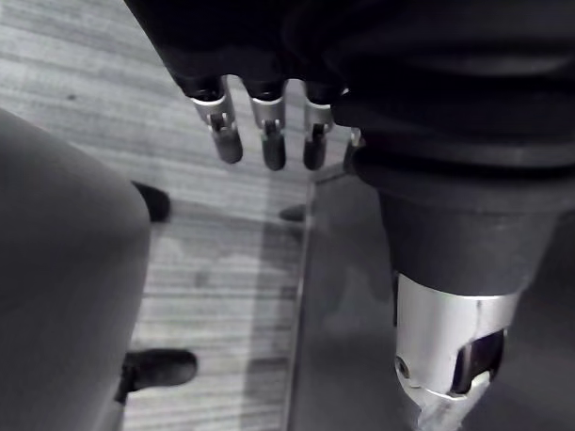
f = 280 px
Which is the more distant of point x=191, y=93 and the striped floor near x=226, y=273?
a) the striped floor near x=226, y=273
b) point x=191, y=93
a
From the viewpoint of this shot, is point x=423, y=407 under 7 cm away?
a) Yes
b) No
b
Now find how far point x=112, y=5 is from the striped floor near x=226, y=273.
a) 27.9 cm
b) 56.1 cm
b
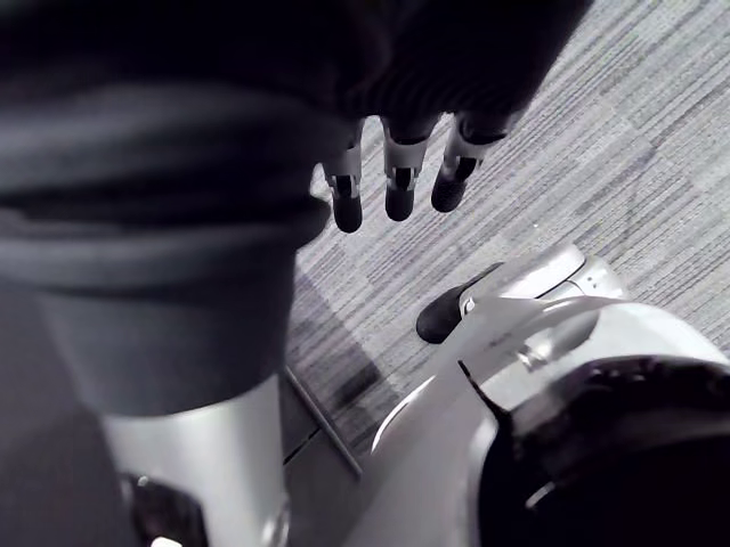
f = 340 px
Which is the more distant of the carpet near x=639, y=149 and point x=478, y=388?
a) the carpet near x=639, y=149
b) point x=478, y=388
a
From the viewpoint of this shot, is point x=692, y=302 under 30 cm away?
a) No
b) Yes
a
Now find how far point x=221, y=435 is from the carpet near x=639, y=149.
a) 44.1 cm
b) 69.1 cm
b
